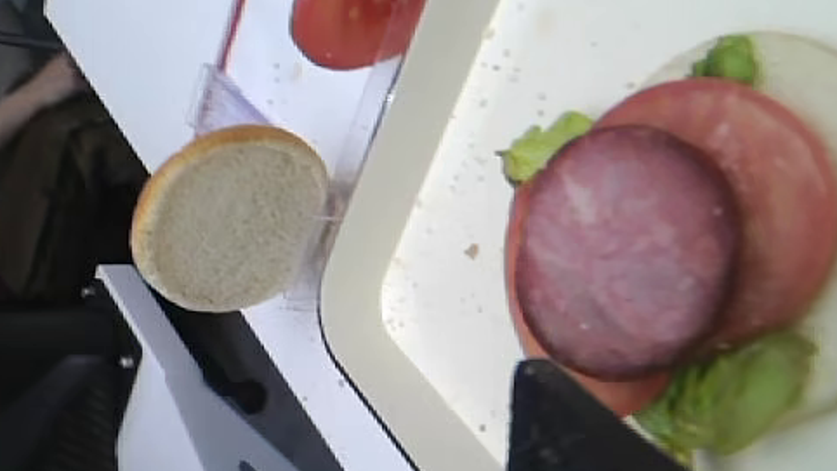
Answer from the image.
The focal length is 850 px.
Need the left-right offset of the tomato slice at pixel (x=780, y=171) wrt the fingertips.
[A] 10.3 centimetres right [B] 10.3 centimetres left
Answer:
A
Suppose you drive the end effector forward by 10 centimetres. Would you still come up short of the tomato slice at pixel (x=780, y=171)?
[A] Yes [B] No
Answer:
B
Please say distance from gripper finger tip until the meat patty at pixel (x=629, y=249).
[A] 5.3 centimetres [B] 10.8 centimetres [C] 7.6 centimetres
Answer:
B
